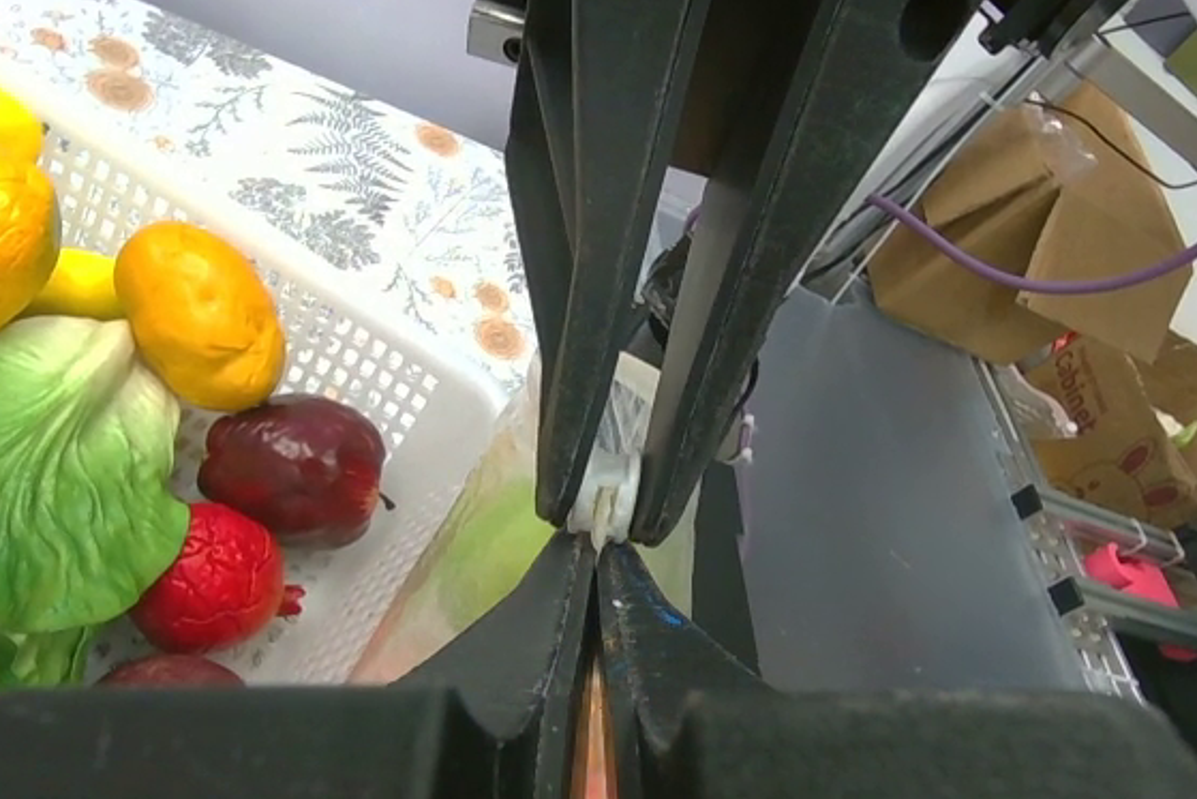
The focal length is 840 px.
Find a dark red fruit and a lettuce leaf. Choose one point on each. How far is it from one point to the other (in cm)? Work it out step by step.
Dark red fruit: pixel (298, 461), depth ≈ 38.8 cm
Lettuce leaf: pixel (58, 521), depth ≈ 30.1 cm
Offset across the image ≈ 6.0 cm
Depth offset = 38.8 - 30.1 = 8.7 cm
Distance = √(offset across the image² + depth offset²) = √(6.0² + 8.7²) = 10.6 cm
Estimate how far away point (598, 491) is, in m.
0.131
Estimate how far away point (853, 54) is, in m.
0.104
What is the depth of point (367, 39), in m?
0.697
